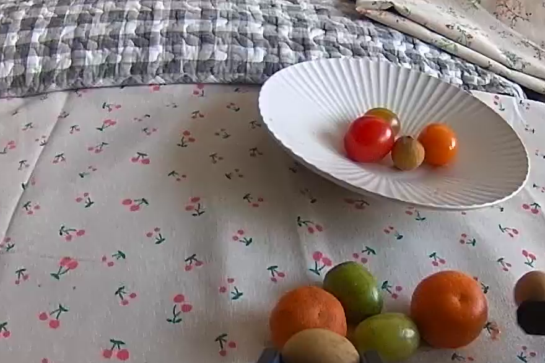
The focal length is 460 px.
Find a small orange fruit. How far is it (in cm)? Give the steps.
Position in the image: (438, 144)
Opposite edges: (433, 123), (444, 167)
Apparent size = √((444 - 433)² + (167 - 123)²) = 45 px
Physical size ≈ 3.6 cm
Distance from the camera = focal length × physical size / apparent size = 460 × 3.6 / 45 = 36.8 cm
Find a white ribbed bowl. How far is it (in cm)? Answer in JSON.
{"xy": [327, 96], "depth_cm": 38.4}
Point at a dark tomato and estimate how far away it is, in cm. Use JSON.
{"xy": [386, 118], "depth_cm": 36.4}
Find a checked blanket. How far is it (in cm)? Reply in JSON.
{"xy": [111, 20], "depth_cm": 37.9}
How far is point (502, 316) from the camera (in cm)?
26.7
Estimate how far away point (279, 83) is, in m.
0.355
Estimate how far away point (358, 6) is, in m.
0.458
